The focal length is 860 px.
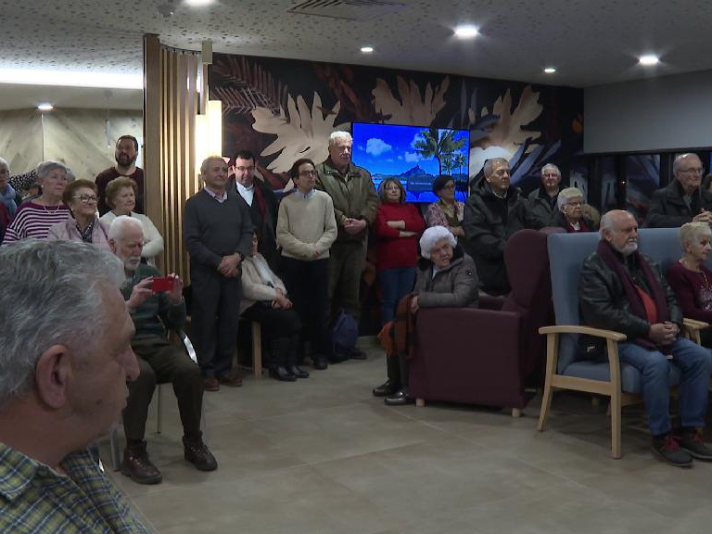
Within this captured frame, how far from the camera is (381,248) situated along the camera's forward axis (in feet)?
22.9

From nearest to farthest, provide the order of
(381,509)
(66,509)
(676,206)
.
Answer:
1. (66,509)
2. (381,509)
3. (676,206)

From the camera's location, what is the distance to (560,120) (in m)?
9.58

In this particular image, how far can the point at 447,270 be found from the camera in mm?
5082

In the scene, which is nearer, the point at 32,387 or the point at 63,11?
the point at 32,387

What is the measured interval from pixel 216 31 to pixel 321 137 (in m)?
1.75

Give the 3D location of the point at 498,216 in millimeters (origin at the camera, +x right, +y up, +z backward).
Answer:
(1050, 373, -6271)

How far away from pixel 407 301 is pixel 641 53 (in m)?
3.87

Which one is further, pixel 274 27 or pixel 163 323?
pixel 274 27

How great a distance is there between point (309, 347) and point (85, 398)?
573 centimetres

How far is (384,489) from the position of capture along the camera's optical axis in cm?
372

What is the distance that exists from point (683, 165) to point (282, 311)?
2918mm

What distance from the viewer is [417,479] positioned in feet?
12.6

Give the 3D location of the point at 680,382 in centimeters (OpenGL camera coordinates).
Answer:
(162, -58, -420)

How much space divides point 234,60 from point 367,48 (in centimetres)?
119

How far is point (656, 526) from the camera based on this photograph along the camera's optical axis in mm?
3237

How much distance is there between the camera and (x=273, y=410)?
5.17m

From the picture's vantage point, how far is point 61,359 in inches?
40.9

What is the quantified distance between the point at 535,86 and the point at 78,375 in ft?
29.0

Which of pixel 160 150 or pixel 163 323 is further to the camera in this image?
pixel 160 150

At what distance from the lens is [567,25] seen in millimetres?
6309

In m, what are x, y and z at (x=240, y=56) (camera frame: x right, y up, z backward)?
(-1.01, 1.85, -7.54)

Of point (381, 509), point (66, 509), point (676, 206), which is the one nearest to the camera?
point (66, 509)
